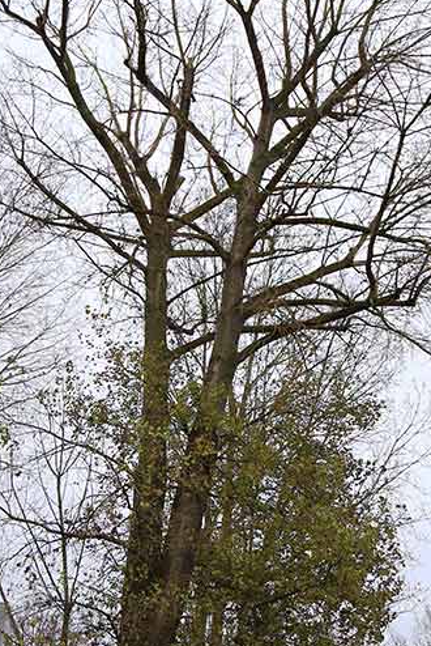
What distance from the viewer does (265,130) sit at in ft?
48.7

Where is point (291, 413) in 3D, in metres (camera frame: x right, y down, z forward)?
(1.01, 1.20, 12.29)

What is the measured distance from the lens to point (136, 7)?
14.6 meters

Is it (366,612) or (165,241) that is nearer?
(366,612)

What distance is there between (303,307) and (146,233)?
280 cm

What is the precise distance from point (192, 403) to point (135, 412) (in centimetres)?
77

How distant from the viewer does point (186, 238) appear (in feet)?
50.3

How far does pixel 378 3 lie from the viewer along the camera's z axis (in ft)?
47.8

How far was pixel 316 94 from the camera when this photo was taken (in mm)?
14609

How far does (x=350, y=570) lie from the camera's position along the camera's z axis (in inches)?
413

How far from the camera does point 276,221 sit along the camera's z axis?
14.5m

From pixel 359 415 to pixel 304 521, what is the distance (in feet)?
8.04

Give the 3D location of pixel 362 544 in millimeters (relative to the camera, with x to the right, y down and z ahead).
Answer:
(1682, 2534, 10604)

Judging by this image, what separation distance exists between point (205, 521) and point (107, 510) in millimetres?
1256

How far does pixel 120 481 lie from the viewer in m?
11.7

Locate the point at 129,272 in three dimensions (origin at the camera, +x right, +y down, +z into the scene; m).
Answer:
(-1.41, -0.83, 15.37)

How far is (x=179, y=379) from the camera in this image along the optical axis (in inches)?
515

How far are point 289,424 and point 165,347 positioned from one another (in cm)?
265

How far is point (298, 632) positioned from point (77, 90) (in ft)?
29.5

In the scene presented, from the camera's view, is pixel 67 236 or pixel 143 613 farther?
pixel 67 236

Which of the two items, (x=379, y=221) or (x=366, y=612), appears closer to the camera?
(x=366, y=612)
